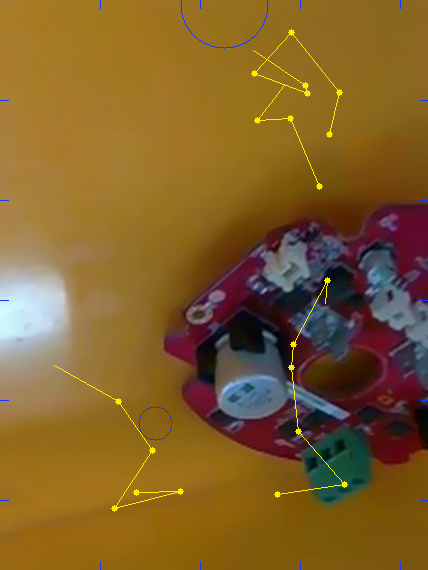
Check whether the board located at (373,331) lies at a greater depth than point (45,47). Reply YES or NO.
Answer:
YES.
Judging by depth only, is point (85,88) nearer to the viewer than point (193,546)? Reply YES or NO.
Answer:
YES.
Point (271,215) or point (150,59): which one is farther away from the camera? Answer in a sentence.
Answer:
I'd go with point (271,215).
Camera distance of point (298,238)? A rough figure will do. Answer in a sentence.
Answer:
It's roughly 7 inches from the lens.
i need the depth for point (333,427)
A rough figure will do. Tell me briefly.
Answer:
9 inches, roughly.
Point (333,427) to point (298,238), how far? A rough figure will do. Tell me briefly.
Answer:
Around 3 inches.
